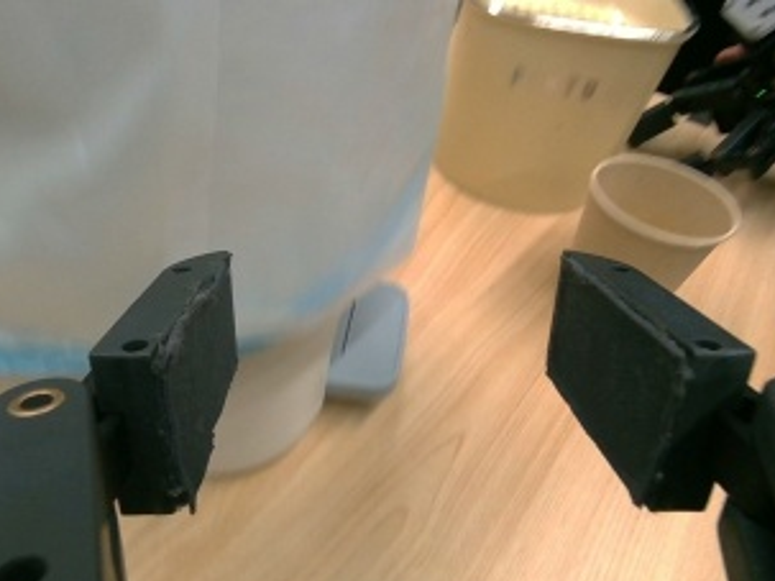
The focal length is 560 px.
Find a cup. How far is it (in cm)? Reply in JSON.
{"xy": [661, 213], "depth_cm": 31.4}
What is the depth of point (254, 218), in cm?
12.8
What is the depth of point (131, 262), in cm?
12.5
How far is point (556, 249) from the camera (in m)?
0.380
